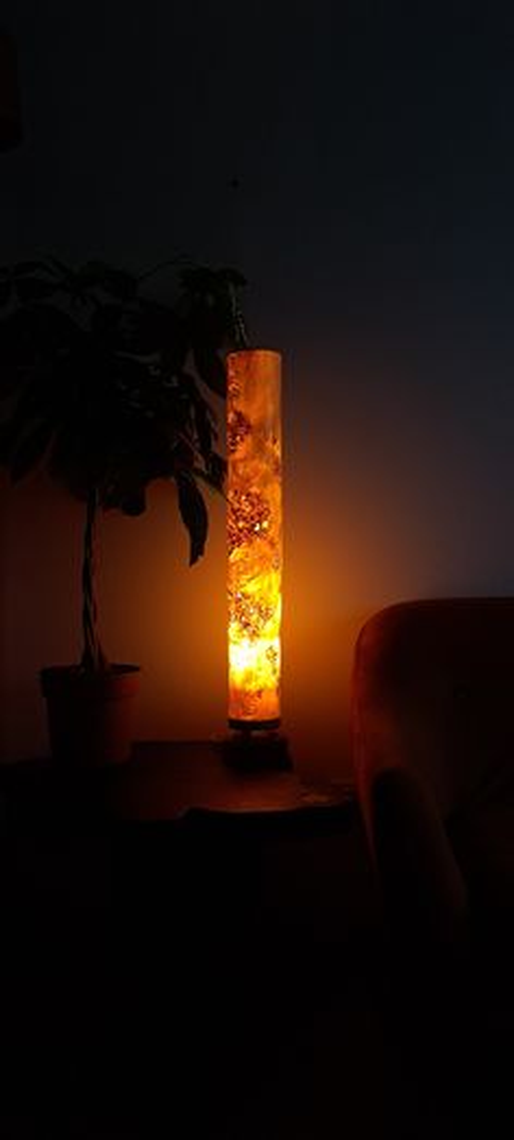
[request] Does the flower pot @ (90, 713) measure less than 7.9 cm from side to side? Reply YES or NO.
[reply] NO
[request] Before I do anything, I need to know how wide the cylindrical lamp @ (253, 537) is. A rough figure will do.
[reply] It's about 7 cm across.
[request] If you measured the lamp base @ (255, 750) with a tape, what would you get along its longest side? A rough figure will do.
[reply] Probably 10 cm.
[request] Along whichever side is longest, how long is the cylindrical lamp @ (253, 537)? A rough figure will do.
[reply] Around 56 cm long.
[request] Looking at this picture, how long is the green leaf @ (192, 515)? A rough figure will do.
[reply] I'd say 13 cm.
